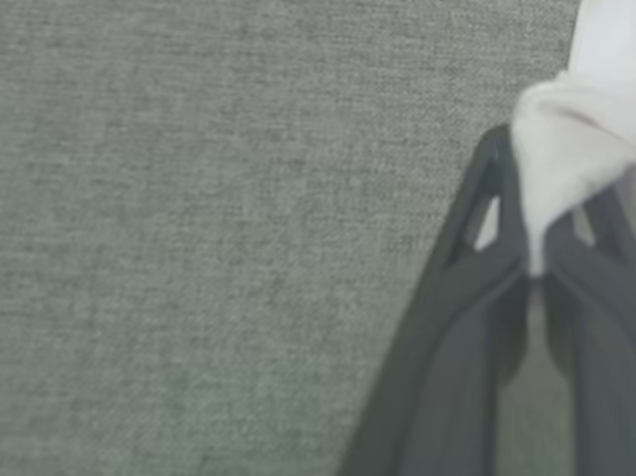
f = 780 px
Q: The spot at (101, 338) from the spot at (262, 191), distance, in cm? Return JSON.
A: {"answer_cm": 3.6}
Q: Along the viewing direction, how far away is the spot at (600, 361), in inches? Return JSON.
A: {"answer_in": 2.7}
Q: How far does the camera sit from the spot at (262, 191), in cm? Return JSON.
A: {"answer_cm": 15.6}
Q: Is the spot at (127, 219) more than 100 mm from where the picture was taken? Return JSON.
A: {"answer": true}
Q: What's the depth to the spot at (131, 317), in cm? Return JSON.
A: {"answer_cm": 15.4}
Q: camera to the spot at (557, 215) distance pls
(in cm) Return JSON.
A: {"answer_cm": 8.0}
